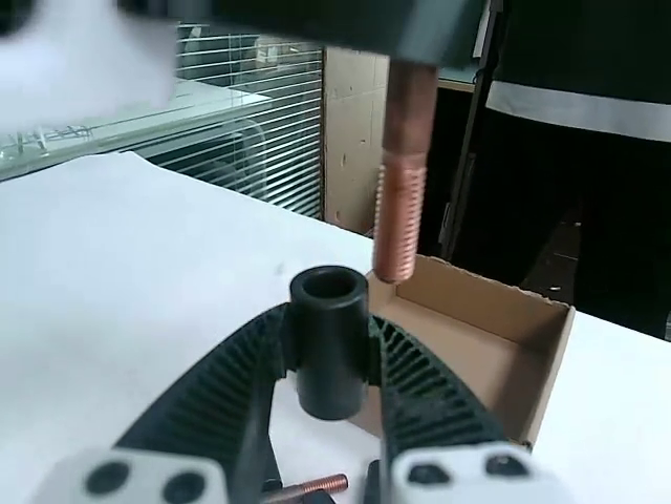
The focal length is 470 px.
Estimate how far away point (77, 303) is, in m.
0.407
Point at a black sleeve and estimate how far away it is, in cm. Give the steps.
Position in the image: (330, 354)
Edges: (322, 266), (329, 420)
Apparent size = √((329 − 322)² + (420 − 266)²) = 154 px
Physical size ≈ 4.4 cm
Depth = focal length × physical size / apparent size = 470 × 4.4 / 154 = 13.4 cm
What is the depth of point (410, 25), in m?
0.082
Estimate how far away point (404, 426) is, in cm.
8.8
